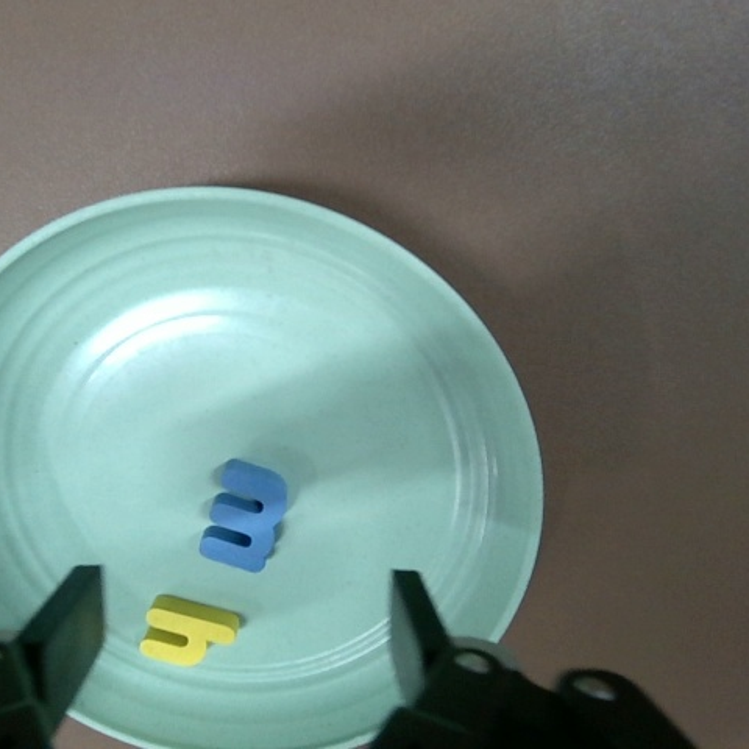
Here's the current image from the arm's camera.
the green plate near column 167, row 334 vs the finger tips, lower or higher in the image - higher
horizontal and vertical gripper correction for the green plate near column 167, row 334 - 0.028 meters to the left, then 0.074 meters up
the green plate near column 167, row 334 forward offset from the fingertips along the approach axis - 0.040 meters
